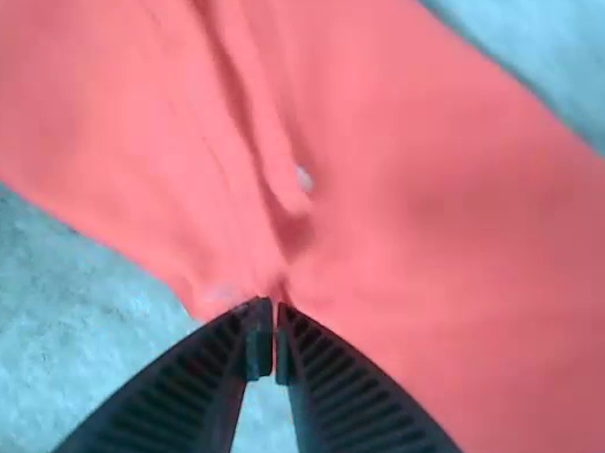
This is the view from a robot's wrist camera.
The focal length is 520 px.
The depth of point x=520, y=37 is 150 millimeters.
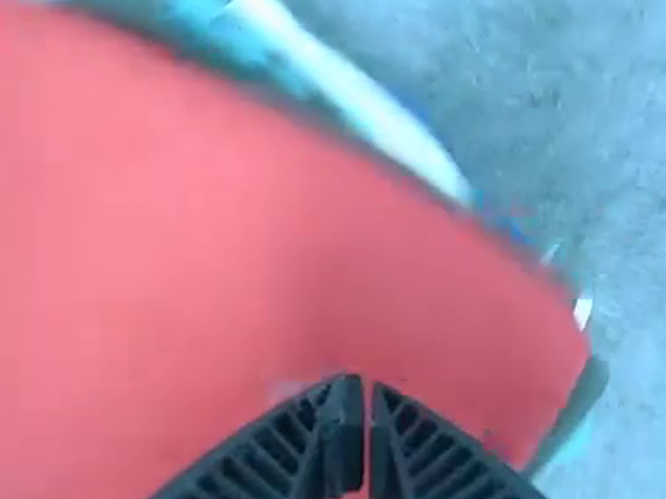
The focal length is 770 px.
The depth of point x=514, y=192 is 260 millimeters.
